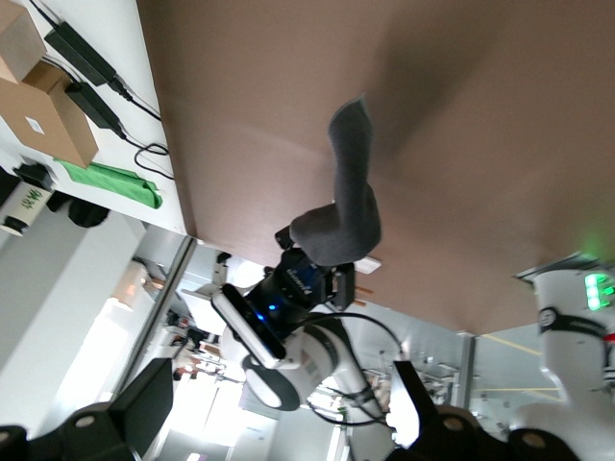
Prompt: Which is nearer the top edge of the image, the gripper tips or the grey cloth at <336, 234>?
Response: the grey cloth at <336, 234>

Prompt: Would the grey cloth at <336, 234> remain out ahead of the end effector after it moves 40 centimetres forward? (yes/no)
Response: no

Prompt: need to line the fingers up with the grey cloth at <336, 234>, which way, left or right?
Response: right

